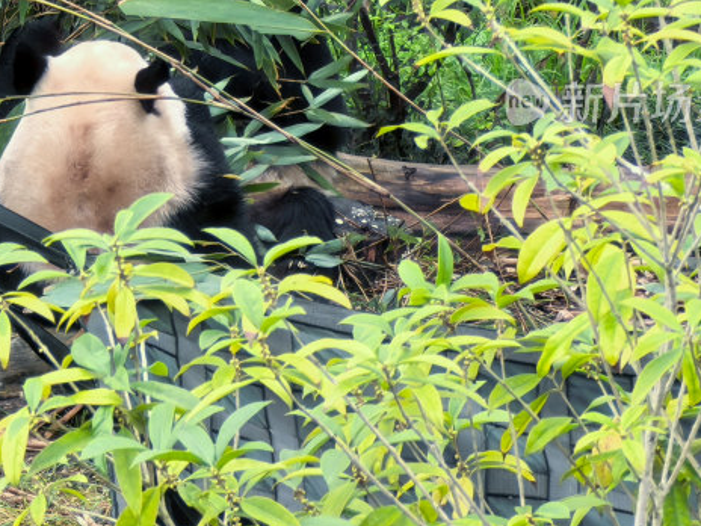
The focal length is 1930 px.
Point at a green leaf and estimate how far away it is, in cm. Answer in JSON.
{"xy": [216, 12], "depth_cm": 286.5}
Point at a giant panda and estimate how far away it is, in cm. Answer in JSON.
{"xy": [123, 144], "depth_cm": 365.7}
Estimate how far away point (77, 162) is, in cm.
363.5
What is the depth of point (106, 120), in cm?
365.0
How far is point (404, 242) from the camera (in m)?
4.682
